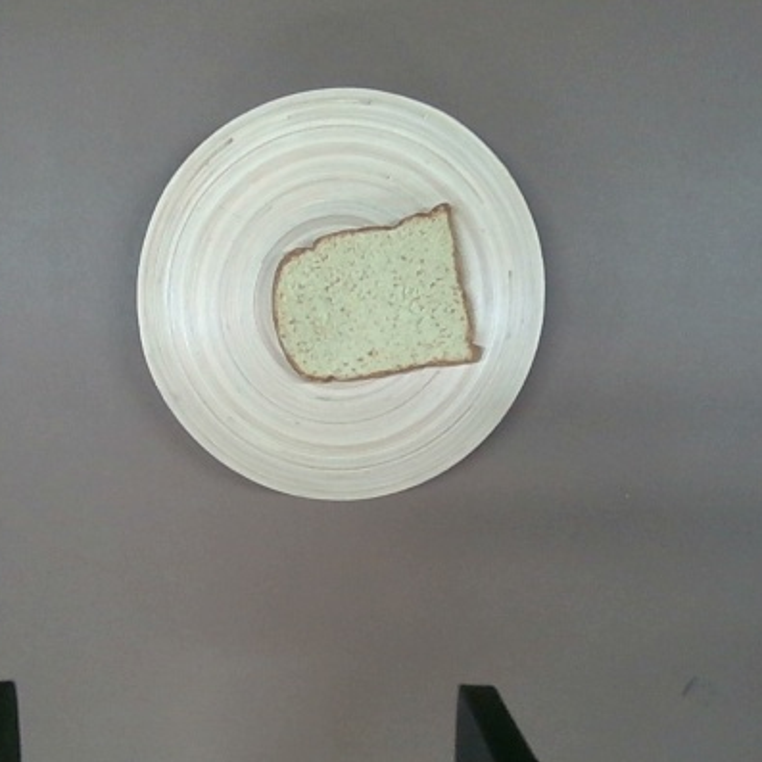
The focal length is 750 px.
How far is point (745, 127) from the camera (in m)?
0.552
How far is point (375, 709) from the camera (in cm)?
64.6
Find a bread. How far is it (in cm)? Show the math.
Location: (369, 300)
Edge pixels: (274, 322), (462, 281)
Size in the image = sqrt((462 - 274)^2 + (322 - 281)^2) = 192 px
Actual size ≈ 14.2 cm
Distance = focal length * actual size / size in the image = 750 * 14.2 / 192 = 55.5 cm
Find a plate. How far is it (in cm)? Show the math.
Location: (319, 162)
Edge pixels: (341, 89), (341, 500)
Size in the image = 500 - 89 = 411 px
Actual size ≈ 30.1 cm
Distance = focal length * actual size / size in the image = 750 * 30.1 / 411 = 54.9 cm
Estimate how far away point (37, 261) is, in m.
0.598
